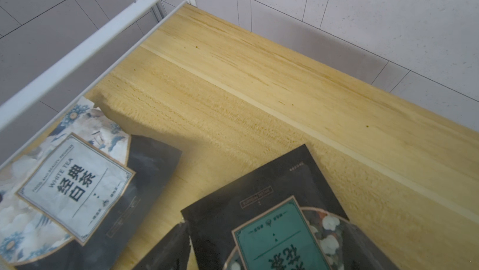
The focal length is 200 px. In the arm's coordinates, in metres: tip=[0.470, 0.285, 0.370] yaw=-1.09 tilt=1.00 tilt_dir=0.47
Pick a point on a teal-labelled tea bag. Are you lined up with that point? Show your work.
Teal-labelled tea bag: pixel (275, 238)
Going straight down, the gripper lands at: (265, 233)
Error right in the picture ≈ 0.005 m
Error up in the picture ≈ -0.001 m
Picture right, in the arm's axes = (cos(yaw), sin(yaw)) = (cos(-1.09), sin(-1.09)) = (0.462, -0.887)
Picture up, in the arm's axes = (-sin(yaw), cos(yaw)) = (0.887, 0.462)
Move = error right * picture right + error up * picture up = 0.005 * (0.462, -0.887) + (-0.001) * (0.887, 0.462) = (0.001, -0.005) m
Goal = tip + move = (0.470, 0.285) + (0.001, -0.005) = (0.471, 0.280) m
Length of the move = sqrt(0.001^2 + (-0.005)^2) = 0.005 m
Lined up (within 0.02 m)? 0.005 < 0.02, so yes
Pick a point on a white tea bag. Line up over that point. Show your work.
White tea bag: pixel (72, 186)
Going straight down, the gripper lands at: (265, 233)
Error right in the picture ≈ -0.103 m
Error up in the picture ≈ 0.020 m
Picture right, in the arm's axes = (cos(yaw), sin(yaw)) = (cos(-1.09), sin(-1.09)) = (0.462, -0.887)
Picture up, in the arm's axes = (-sin(yaw), cos(yaw)) = (0.887, 0.462)
Move = error right * picture right + error up * picture up = -0.103 * (0.462, -0.887) + 0.020 * (0.887, 0.462) = (-0.030, 0.101) m
Goal = tip + move = (0.470, 0.285) + (-0.030, 0.101) = (0.440, 0.386) m
Length of the move = sqrt((-0.030)^2 + 0.101^2) = 0.105 m
Lined up already (within 0.02 m)? 0.105 >= 0.02, so no
